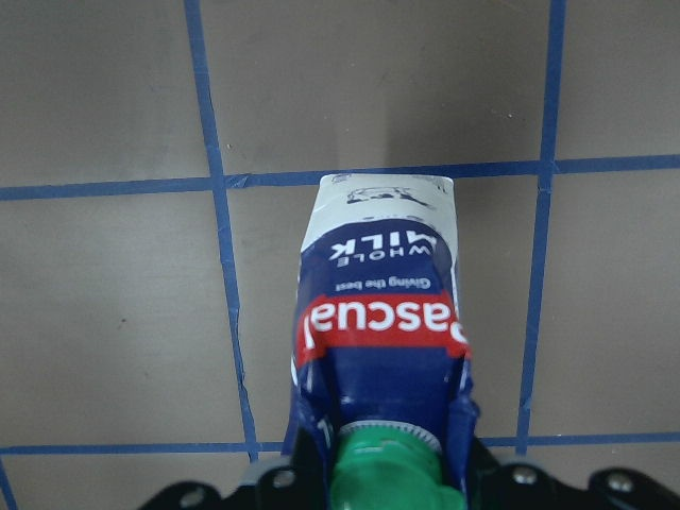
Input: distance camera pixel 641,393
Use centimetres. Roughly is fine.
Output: 41 cm.
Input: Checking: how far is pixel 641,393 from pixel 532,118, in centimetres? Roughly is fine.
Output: 25 cm.
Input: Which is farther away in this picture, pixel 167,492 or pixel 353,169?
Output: Pixel 353,169.
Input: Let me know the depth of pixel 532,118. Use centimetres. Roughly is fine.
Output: 34 cm.
